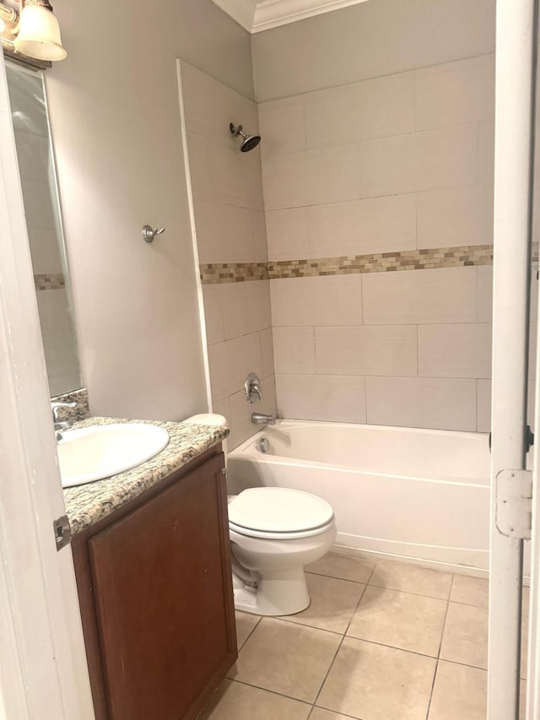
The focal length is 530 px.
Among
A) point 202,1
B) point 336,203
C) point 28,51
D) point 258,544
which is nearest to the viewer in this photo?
point 28,51

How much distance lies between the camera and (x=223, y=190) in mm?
2678

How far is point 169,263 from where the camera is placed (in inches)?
90.2

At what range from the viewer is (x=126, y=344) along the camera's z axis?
6.67 ft

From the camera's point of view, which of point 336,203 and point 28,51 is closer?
point 28,51

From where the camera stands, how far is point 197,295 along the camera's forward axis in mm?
2498

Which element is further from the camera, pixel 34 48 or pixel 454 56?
pixel 454 56

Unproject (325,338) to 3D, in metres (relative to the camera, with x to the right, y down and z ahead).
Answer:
(0.32, -0.13, 3.09)

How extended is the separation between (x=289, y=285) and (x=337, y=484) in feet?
3.95

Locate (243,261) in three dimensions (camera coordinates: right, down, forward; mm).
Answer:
(-144, -536, 2879)

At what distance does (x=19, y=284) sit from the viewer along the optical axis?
745mm

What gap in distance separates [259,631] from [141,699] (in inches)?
32.6

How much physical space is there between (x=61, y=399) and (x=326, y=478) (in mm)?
1344

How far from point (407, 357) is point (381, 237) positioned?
26.2 inches

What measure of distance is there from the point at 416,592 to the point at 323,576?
1.33 feet

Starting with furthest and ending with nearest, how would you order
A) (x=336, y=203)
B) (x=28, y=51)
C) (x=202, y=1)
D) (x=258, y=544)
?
(x=336, y=203) → (x=202, y=1) → (x=258, y=544) → (x=28, y=51)

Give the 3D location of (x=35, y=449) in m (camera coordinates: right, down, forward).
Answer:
(-0.34, 0.13, 0.77)

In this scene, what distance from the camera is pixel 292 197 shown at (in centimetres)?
304

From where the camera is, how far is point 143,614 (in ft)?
4.31

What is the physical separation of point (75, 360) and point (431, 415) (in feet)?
6.33

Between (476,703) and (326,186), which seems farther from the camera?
(326,186)

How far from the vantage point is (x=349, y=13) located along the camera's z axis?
2.72 metres

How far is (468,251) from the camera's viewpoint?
2699 millimetres
